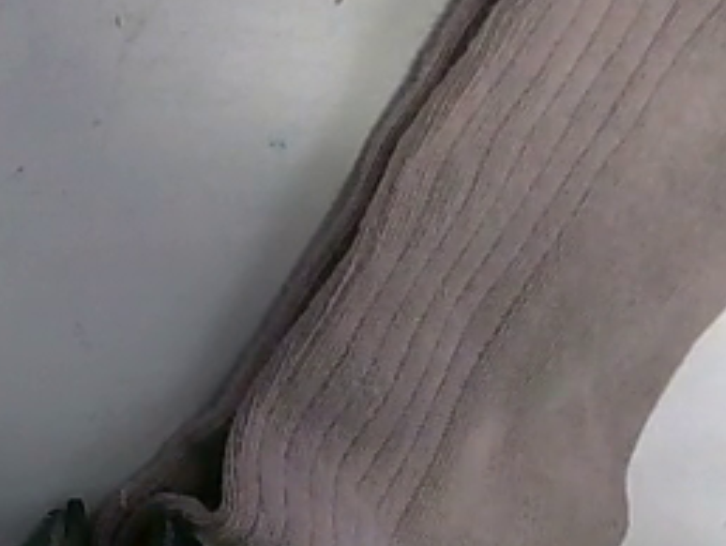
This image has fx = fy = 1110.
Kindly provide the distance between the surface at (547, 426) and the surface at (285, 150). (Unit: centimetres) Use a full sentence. A string stretched from the surface at (547, 426) to the surface at (285, 150) would measure 7.4 centimetres.
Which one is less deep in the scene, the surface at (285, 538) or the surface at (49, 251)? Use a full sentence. The surface at (285, 538) and the surface at (49, 251) differ in depth, and the closer of them is the surface at (49, 251).
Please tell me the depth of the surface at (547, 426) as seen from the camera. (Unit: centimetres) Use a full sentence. The surface at (547, 426) has a depth from the camera of 18.1 centimetres.
